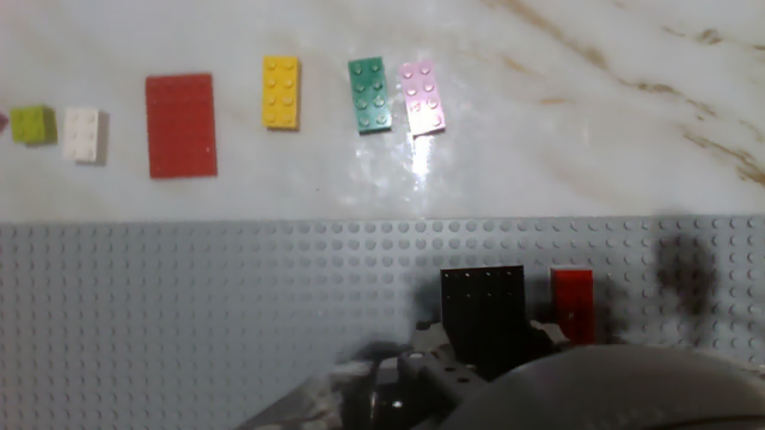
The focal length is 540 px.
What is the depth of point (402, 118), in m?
0.257
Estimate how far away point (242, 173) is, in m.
0.261
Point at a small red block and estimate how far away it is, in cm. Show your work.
Position in the image: (179, 94)
Edges: (178, 75), (183, 177)
Size in the image = √((183 − 178)² + (177 − 75)²) = 102 px
Real size ≈ 4.9 cm
Distance = focal length × real size ÷ size in the image = 540 × 4.9 ÷ 102 = 25.9 cm
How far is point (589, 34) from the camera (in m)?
0.252
